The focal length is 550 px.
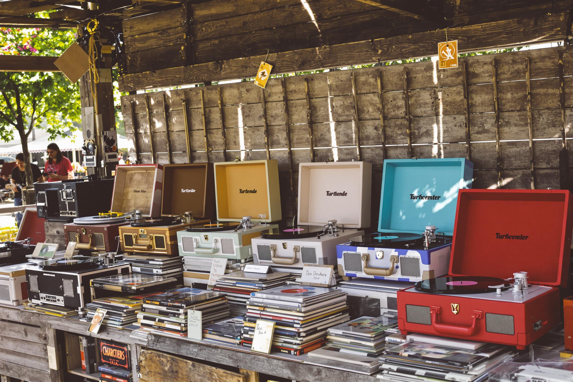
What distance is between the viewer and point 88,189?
4.75 m

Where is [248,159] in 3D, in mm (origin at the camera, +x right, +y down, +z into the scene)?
(-304, -251, 4387)

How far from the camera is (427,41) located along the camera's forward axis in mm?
3400

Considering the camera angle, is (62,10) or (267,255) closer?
(267,255)

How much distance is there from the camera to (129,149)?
16.7 feet

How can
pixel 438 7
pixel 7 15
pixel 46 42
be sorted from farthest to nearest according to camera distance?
pixel 46 42 > pixel 7 15 > pixel 438 7

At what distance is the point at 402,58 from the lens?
350cm

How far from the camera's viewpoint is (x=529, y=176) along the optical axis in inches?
125

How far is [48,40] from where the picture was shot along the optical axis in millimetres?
11844

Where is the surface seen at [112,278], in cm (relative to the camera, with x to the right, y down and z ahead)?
(-114, 57, 361)

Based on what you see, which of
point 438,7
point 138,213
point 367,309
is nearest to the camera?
point 367,309

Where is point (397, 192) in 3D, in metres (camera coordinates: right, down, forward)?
(0.68, 0.01, 3.38)

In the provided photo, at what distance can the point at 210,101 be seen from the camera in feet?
14.8

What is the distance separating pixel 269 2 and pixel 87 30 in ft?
6.33

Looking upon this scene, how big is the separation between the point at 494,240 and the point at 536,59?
43.8 inches

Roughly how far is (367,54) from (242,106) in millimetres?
1148

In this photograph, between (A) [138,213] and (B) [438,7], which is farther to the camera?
(A) [138,213]

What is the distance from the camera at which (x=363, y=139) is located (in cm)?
376

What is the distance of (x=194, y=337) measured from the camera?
288 centimetres

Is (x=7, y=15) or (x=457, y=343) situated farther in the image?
(x=7, y=15)

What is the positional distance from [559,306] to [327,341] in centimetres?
101

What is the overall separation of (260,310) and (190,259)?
3.74ft

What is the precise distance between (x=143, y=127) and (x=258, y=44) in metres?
1.40
